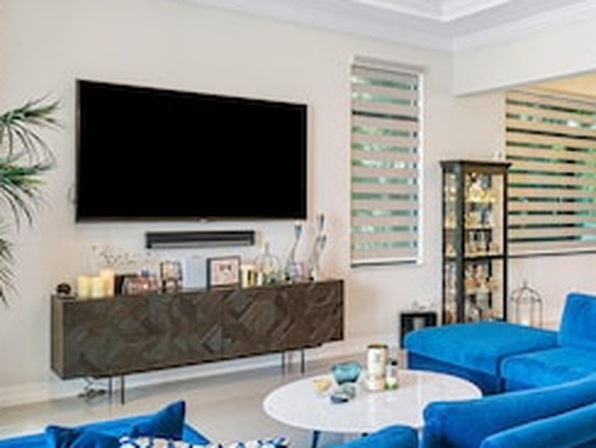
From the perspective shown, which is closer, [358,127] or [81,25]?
[81,25]

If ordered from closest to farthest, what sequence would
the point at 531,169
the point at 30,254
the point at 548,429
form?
the point at 548,429
the point at 30,254
the point at 531,169

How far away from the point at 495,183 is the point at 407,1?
209 cm

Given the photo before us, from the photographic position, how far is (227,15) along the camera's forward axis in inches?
238

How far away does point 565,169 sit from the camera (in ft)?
26.1

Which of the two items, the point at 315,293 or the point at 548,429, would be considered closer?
the point at 548,429

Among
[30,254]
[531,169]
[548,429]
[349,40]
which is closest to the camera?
[548,429]

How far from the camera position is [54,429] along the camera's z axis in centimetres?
234

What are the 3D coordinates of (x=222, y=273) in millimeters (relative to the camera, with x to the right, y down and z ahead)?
(-519, 383, 5882)

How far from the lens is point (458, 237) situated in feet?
22.5

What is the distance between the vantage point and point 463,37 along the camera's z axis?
6.80 meters

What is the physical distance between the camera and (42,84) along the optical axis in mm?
5471

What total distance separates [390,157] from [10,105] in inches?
120

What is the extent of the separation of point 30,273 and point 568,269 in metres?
5.39

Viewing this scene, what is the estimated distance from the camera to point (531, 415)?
222cm

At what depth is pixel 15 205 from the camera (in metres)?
5.38

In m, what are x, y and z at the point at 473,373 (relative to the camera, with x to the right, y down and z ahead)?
(1.14, 0.98, 4.58)

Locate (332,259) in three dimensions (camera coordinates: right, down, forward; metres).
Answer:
(0.33, 0.31, 6.46)

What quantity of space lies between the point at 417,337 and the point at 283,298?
1.14 m

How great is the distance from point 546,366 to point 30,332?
11.3ft

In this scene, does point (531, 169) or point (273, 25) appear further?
point (531, 169)

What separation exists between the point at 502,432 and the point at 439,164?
5098 mm

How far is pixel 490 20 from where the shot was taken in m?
6.17
